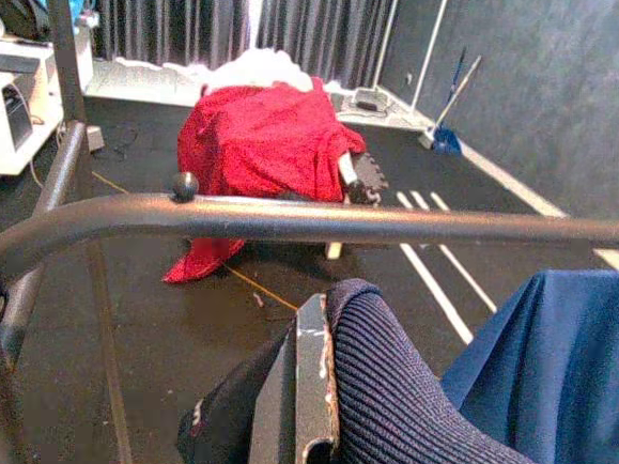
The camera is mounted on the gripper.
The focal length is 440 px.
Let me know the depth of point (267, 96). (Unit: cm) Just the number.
139.2
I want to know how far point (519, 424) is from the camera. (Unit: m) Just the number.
0.500
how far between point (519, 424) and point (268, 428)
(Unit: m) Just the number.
0.534
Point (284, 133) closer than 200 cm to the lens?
Yes
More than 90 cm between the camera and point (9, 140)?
Yes
